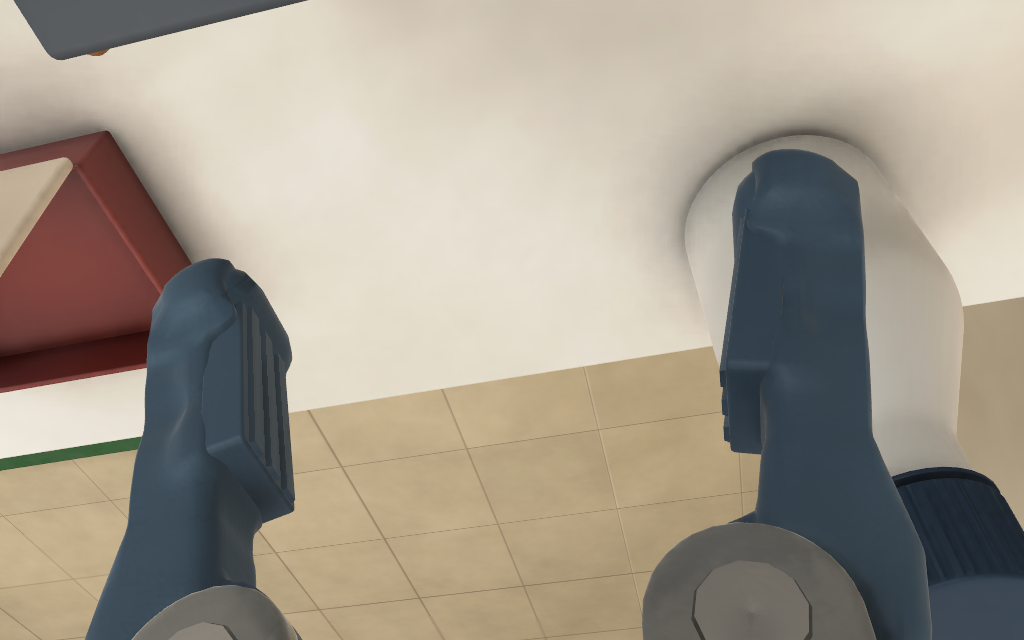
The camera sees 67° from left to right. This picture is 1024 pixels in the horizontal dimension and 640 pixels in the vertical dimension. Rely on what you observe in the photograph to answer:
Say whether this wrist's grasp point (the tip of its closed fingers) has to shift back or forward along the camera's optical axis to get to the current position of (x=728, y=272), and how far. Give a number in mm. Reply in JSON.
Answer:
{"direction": "forward", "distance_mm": 147}

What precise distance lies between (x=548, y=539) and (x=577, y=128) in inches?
70.64

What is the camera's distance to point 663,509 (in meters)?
1.888

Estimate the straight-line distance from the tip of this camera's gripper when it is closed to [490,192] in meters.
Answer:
0.201

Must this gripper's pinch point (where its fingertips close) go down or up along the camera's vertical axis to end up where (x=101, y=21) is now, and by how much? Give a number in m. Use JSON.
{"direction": "up", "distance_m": 0.035}

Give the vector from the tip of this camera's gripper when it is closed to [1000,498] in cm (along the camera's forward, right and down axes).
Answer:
(7.5, 12.8, 5.5)

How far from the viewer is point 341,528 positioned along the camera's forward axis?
194.9 cm

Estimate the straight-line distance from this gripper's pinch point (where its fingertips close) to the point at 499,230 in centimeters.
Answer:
21.0

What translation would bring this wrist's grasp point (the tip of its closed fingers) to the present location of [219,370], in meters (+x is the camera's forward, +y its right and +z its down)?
(-0.019, -0.037, 0.016)

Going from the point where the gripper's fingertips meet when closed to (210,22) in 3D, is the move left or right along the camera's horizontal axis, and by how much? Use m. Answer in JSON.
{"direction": "left", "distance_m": 0.043}

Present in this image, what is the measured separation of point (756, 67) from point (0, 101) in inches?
11.24

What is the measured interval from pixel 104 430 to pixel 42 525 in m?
1.868

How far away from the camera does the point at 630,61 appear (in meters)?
0.282

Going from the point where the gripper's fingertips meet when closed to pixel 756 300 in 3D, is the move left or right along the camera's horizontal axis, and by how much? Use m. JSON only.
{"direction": "right", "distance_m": 0.032}

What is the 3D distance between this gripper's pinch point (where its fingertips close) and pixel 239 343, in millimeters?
41

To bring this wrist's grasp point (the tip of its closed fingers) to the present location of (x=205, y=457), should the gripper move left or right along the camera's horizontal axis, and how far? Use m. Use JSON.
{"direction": "left", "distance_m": 0.034}

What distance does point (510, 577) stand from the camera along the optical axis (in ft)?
6.874

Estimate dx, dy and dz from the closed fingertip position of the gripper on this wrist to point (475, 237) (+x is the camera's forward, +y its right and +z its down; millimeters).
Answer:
(211, -13, -26)

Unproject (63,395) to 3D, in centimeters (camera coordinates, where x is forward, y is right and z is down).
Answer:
(40.0, -23.3, 3.9)

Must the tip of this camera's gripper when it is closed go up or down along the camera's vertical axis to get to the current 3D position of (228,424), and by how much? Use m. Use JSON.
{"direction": "down", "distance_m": 0.022}
